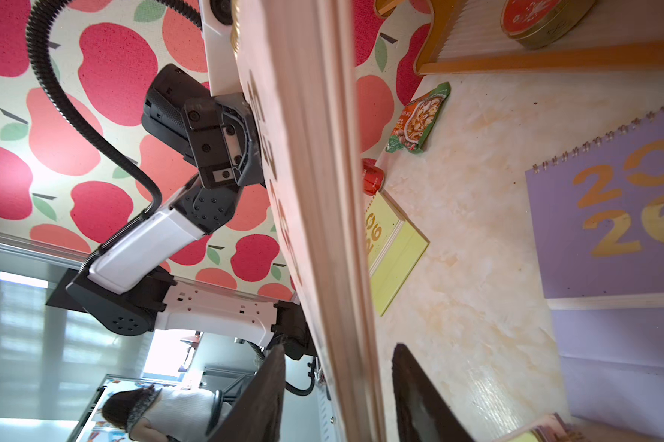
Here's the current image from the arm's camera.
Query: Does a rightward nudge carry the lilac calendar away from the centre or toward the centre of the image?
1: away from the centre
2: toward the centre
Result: 1
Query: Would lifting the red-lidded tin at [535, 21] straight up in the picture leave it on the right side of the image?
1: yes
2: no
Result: 1
